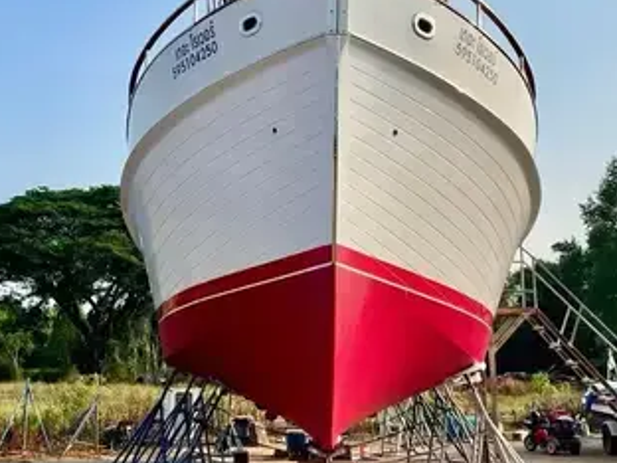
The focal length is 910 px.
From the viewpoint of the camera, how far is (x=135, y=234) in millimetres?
9842

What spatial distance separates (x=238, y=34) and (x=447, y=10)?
166cm

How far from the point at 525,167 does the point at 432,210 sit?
5.73 ft

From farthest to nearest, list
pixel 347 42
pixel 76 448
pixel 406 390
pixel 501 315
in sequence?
pixel 76 448 → pixel 501 315 → pixel 406 390 → pixel 347 42

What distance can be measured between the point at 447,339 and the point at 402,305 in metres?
0.79

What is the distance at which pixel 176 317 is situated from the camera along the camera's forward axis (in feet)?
25.7

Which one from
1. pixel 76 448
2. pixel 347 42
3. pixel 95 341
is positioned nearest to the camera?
pixel 347 42

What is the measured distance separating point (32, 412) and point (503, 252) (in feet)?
45.9

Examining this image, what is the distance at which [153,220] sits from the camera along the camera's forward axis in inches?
316

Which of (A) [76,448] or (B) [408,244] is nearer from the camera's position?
(B) [408,244]

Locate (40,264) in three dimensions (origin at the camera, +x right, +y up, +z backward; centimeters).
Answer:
(-1089, -131, -3699)

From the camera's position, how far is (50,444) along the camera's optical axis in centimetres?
1883

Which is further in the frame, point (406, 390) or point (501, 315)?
point (501, 315)

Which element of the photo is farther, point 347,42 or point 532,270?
point 532,270

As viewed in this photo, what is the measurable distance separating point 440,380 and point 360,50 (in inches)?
122

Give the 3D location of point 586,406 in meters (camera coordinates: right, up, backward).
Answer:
(6.90, -4.30, -23.61)

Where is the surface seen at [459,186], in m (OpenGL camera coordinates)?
(1.17, 0.35, -7.11)

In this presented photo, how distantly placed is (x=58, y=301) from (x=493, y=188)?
33497mm

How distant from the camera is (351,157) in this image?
636cm

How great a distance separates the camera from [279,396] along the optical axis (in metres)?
7.02

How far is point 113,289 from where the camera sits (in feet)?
127

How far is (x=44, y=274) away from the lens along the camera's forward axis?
37544 mm

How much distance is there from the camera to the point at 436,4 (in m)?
6.91
